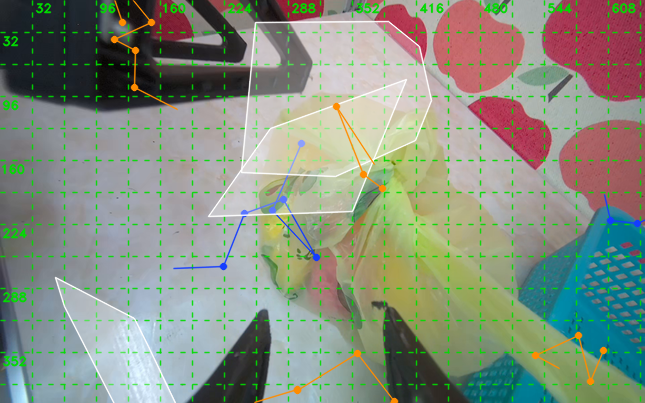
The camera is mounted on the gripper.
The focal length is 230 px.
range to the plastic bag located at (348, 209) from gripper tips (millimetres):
80
